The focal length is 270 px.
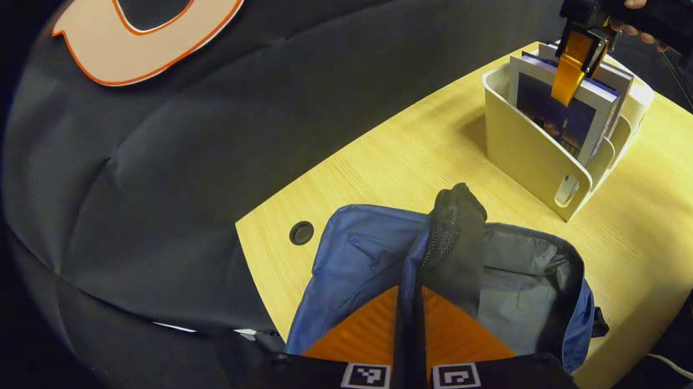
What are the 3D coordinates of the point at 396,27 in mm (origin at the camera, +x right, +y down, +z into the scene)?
(73, -342, 385)

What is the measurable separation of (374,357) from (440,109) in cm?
61.6

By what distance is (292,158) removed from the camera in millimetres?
558

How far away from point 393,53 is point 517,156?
319 millimetres

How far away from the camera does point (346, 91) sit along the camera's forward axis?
47.6 centimetres

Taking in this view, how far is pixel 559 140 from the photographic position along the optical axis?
283mm

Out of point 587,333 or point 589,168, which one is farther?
point 589,168

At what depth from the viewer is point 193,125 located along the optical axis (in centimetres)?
37.7

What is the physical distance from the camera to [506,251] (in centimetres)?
30.9

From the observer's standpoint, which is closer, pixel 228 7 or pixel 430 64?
pixel 228 7

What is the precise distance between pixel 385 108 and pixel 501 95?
274mm

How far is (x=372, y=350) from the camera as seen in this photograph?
0.09 m

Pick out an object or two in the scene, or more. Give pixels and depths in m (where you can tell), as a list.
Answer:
- bookshelf [536, 153]: 0.312 m
- blue schoolbag [367, 261]
- wooden table [410, 144]: 0.548 m

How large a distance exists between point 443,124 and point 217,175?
1.628ft

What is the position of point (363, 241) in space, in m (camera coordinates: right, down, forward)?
(0.023, 0.074, 0.367)

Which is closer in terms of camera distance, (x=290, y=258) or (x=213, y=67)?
(x=213, y=67)

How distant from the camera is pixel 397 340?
0.09 meters

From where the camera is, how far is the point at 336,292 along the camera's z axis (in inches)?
13.17
